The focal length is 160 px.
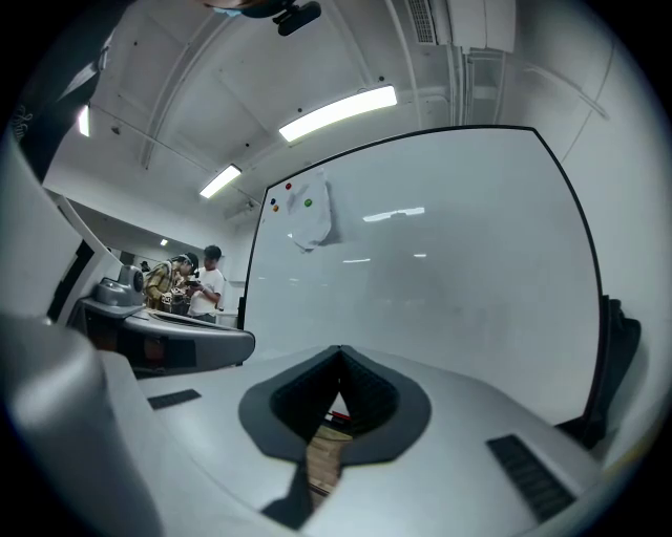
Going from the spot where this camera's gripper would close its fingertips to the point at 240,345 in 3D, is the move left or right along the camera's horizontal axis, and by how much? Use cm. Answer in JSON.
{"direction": "left", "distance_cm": 6.9}

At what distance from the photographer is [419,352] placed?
0.30 meters

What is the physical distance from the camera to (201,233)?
9.590 feet

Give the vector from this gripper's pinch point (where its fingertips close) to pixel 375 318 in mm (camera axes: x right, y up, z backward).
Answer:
(97, -74, -264)

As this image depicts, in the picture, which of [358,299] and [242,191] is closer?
[358,299]

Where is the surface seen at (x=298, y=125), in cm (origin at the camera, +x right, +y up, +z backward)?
(-41.0, 146.8, -129.6)

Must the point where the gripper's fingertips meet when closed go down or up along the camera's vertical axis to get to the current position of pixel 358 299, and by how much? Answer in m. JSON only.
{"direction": "down", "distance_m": 0.032}

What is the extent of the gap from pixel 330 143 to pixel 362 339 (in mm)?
2556

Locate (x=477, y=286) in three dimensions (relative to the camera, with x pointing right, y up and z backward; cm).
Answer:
(30.1, -4.4, -27.7)

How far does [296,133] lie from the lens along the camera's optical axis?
139.0 cm

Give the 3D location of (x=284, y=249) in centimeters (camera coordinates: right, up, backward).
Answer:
(-20.6, 6.6, -58.1)

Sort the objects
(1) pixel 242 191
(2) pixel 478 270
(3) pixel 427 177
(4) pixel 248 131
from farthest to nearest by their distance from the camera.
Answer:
(1) pixel 242 191
(4) pixel 248 131
(3) pixel 427 177
(2) pixel 478 270

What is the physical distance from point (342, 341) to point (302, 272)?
24.9 centimetres

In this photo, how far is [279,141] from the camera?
1.92 metres

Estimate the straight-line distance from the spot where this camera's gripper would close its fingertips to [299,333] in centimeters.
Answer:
40.6

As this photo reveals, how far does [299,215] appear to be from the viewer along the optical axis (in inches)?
22.69

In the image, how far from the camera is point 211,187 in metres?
2.08

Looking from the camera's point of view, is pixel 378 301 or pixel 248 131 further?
pixel 248 131

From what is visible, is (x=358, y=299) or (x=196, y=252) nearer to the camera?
(x=358, y=299)

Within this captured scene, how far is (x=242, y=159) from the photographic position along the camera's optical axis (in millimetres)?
2170

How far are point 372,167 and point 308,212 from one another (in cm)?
27.5

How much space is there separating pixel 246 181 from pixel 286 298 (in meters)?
3.15

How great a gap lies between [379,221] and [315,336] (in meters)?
0.38

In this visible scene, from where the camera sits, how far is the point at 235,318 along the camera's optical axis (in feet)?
10.93

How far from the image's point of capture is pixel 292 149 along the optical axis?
2.06 metres

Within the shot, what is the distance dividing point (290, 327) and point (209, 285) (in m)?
1.72

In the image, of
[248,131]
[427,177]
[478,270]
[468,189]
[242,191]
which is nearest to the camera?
[478,270]
